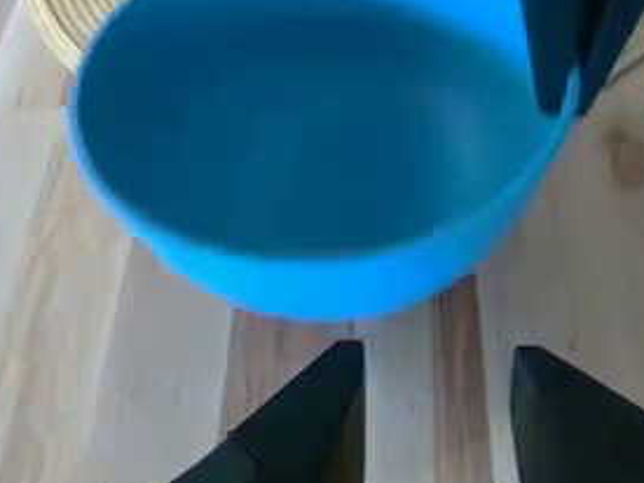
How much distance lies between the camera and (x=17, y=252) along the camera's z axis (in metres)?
0.334

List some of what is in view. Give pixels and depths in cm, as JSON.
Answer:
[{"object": "bowl", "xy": [307, 120], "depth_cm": 28.3}]

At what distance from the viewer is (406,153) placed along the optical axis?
10.66 inches

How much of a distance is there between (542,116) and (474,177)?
30 mm

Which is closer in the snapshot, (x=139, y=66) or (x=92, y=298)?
(x=139, y=66)

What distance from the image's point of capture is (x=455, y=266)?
210 millimetres

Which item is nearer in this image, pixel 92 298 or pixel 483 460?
pixel 483 460

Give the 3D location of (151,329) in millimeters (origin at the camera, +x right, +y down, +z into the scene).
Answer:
(-66, 35, 304)

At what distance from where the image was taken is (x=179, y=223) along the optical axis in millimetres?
246

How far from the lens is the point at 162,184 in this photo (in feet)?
0.825

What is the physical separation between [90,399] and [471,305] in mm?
149

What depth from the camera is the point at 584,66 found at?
8.72 inches

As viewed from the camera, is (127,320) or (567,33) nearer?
(567,33)

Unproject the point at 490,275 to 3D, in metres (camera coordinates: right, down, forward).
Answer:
(0.067, 0.013, 0.295)

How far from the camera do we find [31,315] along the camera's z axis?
31.5 centimetres

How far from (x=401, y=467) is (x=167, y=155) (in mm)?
132

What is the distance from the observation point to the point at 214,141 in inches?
10.69

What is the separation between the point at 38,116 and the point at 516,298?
24.7 centimetres
